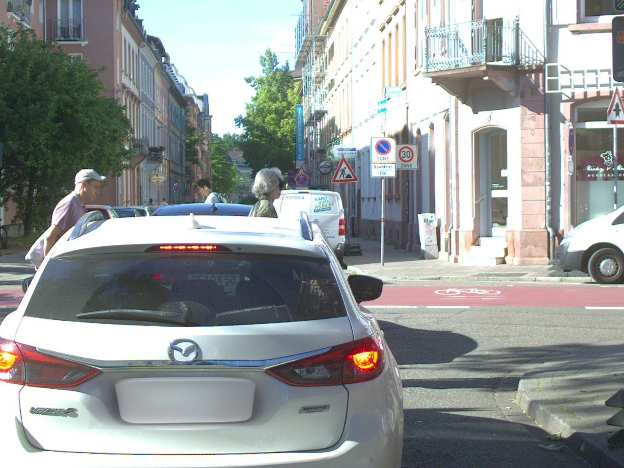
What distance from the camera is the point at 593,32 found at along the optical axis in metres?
28.8

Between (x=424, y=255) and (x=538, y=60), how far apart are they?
8356 mm

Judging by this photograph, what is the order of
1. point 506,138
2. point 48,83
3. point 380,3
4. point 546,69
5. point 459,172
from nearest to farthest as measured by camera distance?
point 546,69, point 459,172, point 506,138, point 48,83, point 380,3

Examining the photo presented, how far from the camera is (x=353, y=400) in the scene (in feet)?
17.1

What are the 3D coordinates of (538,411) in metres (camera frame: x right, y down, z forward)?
(1.64, 1.27, 9.89)

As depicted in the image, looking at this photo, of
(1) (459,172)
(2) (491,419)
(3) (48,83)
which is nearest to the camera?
(2) (491,419)

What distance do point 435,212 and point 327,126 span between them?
36586 mm

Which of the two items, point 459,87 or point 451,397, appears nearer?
point 451,397

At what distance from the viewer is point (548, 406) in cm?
972

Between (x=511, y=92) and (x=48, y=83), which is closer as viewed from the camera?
(x=511, y=92)

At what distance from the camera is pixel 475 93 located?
3060cm

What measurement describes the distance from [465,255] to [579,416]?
72.0 ft

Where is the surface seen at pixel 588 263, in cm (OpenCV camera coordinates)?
(481, 51, 2380)

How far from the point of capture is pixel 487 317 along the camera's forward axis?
17145mm

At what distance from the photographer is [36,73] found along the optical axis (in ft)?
144

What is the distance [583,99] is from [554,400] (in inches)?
775

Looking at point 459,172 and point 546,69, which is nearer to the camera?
point 546,69

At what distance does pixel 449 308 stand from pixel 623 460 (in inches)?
421

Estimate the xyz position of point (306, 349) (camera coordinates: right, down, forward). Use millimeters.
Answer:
(-20, 435, 5169)

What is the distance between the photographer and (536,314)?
17.7 m

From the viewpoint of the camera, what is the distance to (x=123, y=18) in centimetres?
6839

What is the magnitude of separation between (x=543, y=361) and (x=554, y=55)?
56.4 feet

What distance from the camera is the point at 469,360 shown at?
13026mm
